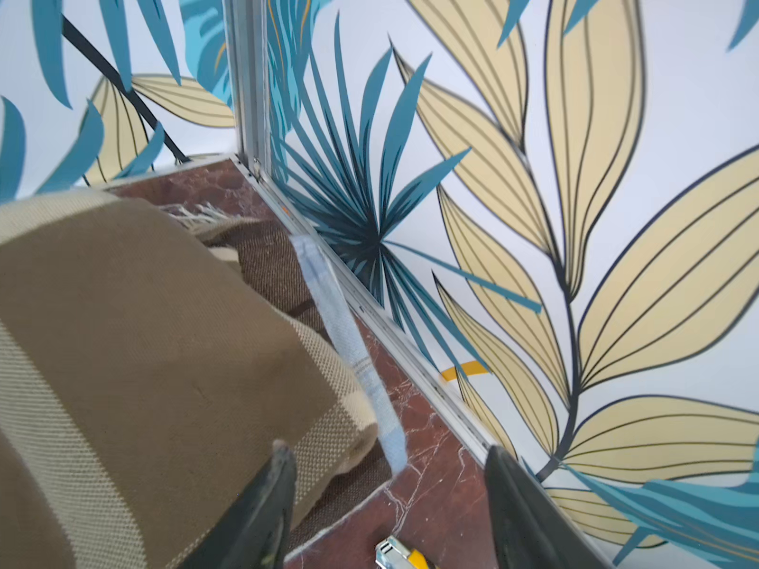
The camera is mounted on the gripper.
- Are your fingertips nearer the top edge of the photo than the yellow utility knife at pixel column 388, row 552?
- Yes.
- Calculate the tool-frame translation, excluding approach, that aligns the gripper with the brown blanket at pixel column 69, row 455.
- Left: 16.9 centimetres, down: 6.5 centimetres.
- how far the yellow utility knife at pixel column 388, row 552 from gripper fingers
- ~22.0 centimetres.
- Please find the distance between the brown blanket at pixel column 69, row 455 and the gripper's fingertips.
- ~18.7 centimetres.
